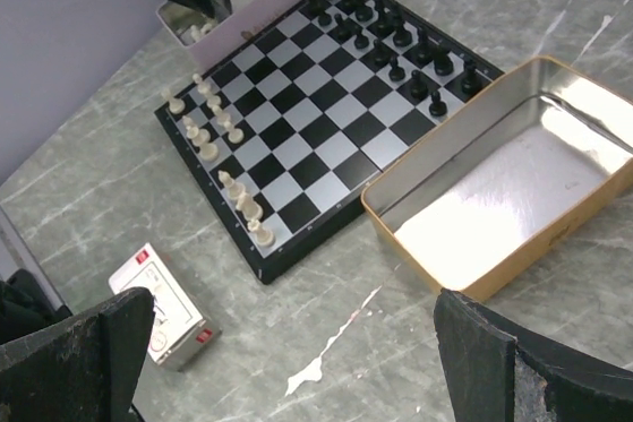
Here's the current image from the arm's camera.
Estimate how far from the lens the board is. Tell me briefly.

Around 47.4 centimeters.

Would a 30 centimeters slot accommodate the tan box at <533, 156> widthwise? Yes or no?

Yes

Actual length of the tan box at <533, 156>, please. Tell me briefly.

Approximately 19.7 centimeters.

